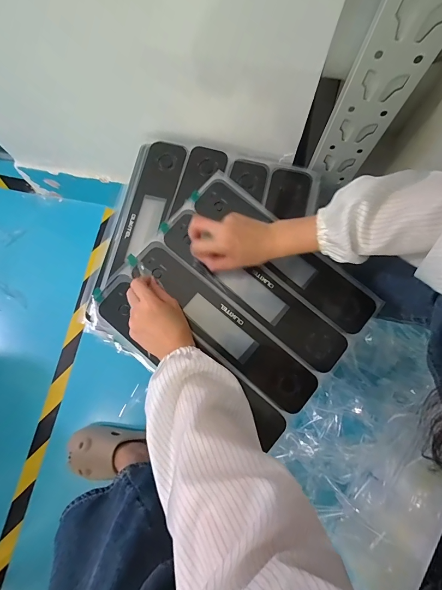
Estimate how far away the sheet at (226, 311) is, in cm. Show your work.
Edge pixels: (147, 241), (322, 380)
Real size: about 33.1 cm
Apparent size = sqrt((322 - 147)^2 + (380 - 241)^2) = 223 px
Focal length: about 310 px
Distance = focal length * real size / apparent size = 310 * 33.1 / 223 = 46.0 cm
